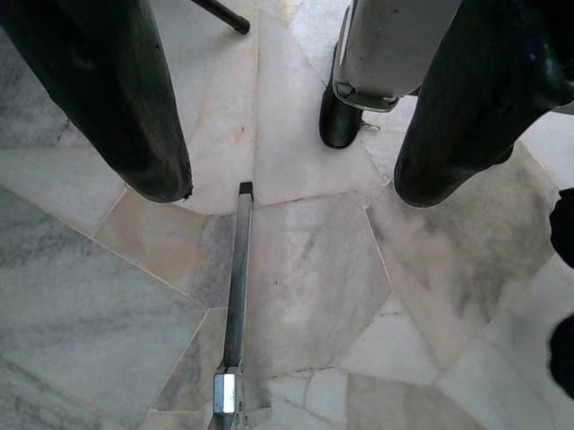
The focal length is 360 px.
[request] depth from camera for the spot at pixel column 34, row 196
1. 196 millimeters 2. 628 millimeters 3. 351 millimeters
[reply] 2.
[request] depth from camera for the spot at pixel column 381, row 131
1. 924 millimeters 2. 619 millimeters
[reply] 2.
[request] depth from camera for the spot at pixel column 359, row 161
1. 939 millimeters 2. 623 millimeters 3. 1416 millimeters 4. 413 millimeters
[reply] 2.
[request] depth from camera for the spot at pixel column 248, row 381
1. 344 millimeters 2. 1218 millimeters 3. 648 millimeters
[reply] 3.
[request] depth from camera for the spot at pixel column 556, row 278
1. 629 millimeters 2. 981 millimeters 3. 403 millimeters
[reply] 1.
